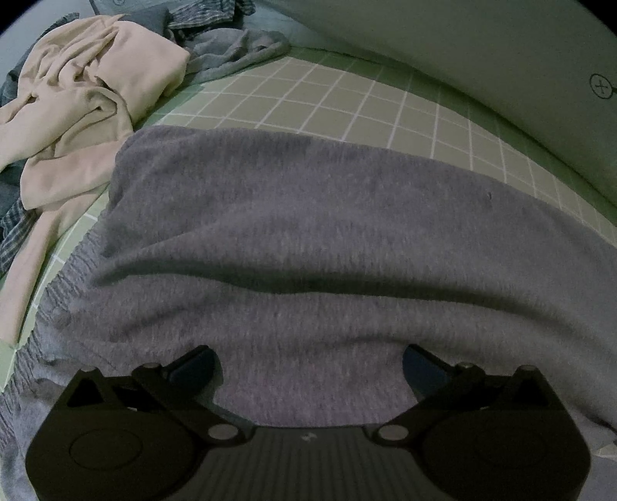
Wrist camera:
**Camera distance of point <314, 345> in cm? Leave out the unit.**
12.9

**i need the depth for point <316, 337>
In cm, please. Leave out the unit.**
12.9

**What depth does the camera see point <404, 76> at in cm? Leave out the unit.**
27.7

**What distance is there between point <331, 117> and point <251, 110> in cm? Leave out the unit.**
8.0

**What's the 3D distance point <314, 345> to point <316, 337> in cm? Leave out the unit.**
0.4

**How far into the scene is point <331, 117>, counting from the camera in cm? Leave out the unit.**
23.5

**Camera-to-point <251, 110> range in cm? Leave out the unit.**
23.9

